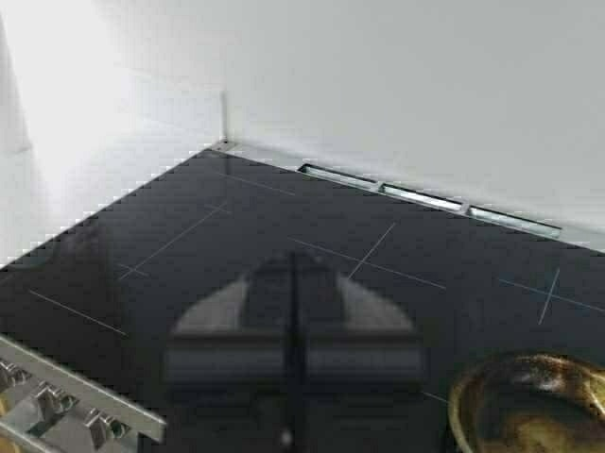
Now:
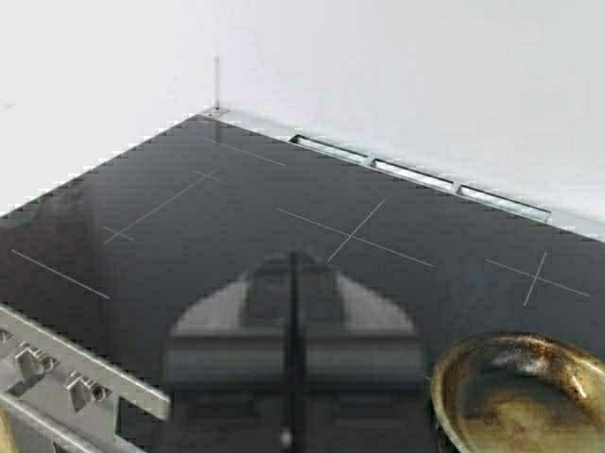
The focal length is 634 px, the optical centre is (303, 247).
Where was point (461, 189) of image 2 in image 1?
[470, 209]
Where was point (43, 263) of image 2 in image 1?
[59, 303]
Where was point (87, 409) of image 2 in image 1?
[108, 446]
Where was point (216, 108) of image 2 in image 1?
[225, 142]
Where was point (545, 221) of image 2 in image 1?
[555, 237]
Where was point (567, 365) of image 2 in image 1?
[586, 382]
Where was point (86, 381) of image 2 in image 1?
[105, 419]
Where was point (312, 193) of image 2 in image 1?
[322, 221]
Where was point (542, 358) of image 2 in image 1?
[559, 376]
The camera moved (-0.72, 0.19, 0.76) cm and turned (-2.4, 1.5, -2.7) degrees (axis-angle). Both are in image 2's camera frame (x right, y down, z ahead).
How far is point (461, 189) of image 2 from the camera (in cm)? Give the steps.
Match in image 1: (470, 209)
Lens distortion: small
Corrected for the turn = (470, 209) rotated by (2.4, -1.5, 2.7) degrees = (455, 190)
Shift in x = 455 - 461 = -6 px, too small to triangulate
Depth by eye ~ 95.9 cm
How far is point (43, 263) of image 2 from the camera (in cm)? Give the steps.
Match in image 1: (59, 303)
Lens distortion: small
Corrected for the turn = (59, 303) rotated by (2.4, -1.5, 2.7) degrees = (39, 265)
Shift in x = 39 - 43 = -4 px, too small to triangulate
Depth by eye ~ 72.1 cm
